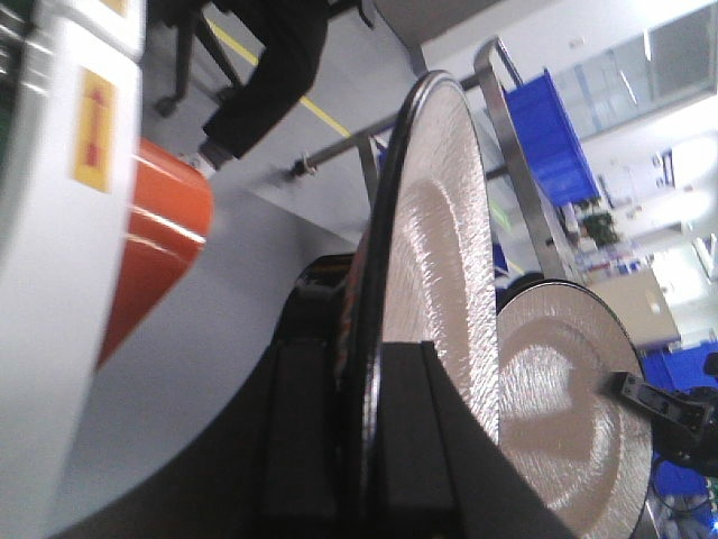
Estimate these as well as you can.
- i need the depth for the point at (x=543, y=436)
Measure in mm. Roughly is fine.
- around 415mm
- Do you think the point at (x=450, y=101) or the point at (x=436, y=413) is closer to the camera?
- the point at (x=436, y=413)
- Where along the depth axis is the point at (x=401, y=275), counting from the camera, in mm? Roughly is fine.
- around 196mm
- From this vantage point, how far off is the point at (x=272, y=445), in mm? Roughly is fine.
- around 80mm
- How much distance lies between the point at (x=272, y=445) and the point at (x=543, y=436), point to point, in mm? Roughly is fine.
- around 388mm
